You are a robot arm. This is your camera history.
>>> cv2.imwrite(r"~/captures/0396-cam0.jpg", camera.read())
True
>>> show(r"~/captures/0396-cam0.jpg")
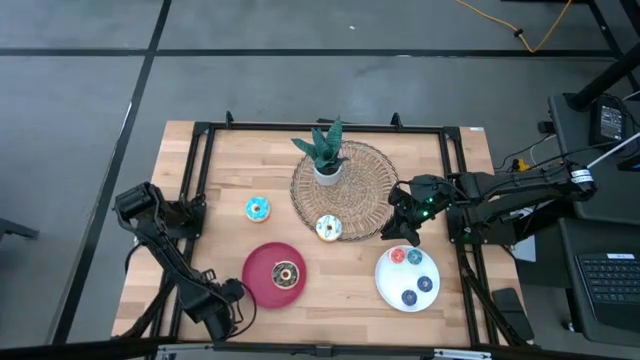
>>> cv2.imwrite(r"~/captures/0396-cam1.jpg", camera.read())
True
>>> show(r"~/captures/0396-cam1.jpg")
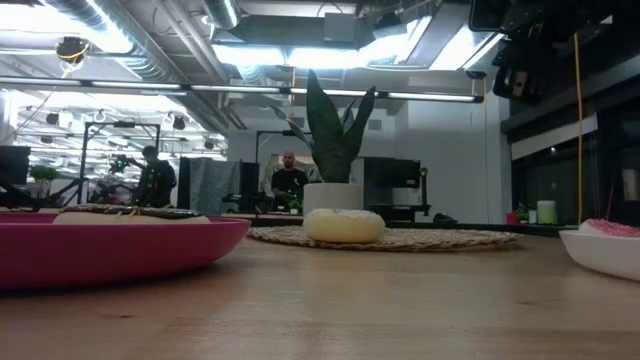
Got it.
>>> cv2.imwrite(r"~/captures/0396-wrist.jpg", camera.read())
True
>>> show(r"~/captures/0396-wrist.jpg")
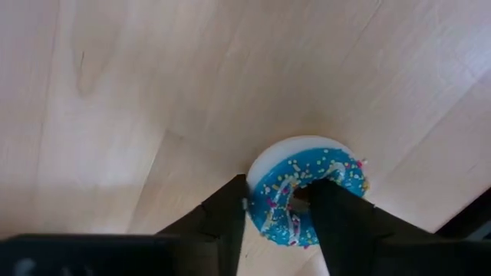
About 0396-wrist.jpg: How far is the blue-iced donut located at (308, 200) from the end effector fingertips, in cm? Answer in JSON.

{"result_cm": 1.9}

